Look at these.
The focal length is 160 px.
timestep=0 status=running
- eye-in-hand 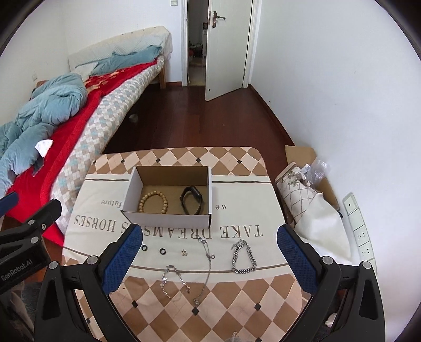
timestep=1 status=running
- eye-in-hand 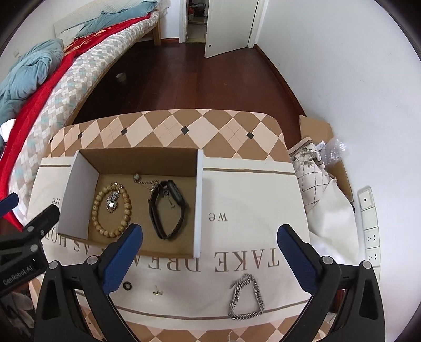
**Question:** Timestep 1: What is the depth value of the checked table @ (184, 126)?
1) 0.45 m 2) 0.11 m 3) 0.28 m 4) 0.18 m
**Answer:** 3

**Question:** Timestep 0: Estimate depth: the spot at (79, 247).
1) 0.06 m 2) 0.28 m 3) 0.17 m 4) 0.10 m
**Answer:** 2

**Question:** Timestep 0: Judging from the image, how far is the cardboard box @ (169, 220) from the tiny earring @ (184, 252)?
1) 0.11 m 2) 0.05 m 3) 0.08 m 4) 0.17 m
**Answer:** 3

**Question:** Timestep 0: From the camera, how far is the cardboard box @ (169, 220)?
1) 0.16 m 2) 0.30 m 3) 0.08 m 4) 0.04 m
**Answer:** 2

